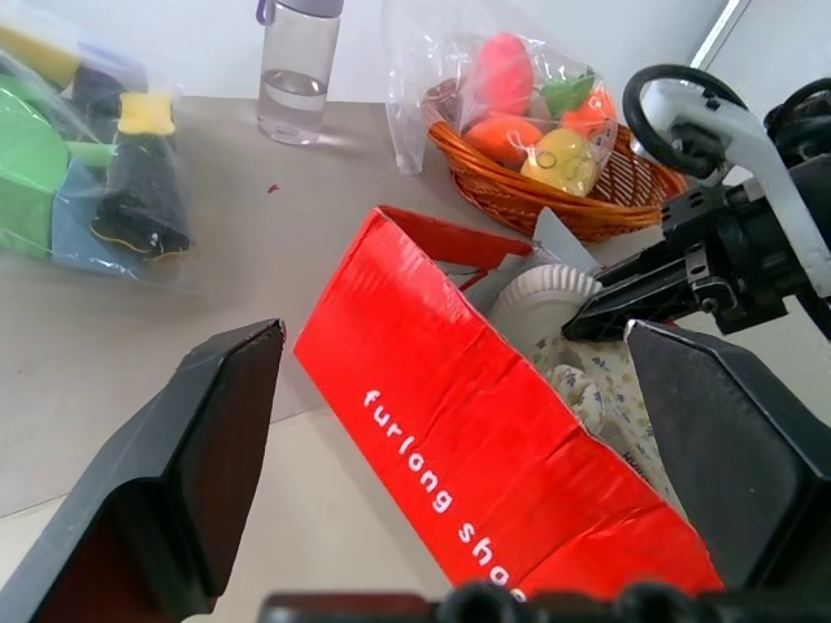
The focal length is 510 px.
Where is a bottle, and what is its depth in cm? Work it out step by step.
Pixel: (301, 26)
Endpoints: (262, 72), (330, 72)
Size in pixels = 330 - 262 = 68 px
Physical size ~ 5.8 cm
Depth = focal length * physical size / size in pixels = 510 * 5.8 / 68 = 43.5 cm
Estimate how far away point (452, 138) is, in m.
0.434
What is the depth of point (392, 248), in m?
0.224
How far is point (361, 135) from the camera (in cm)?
53.4
